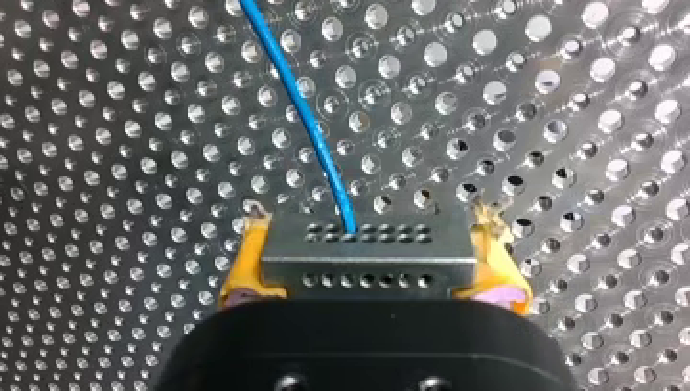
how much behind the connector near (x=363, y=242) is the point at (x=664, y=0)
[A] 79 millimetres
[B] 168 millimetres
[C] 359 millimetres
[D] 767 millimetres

A

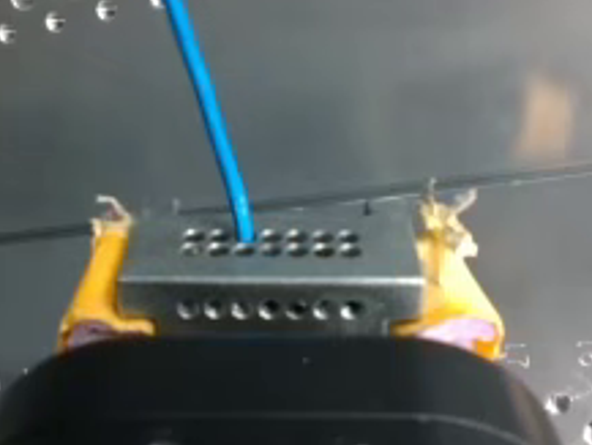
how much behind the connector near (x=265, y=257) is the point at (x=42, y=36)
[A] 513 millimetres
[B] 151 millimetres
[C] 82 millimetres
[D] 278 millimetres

B

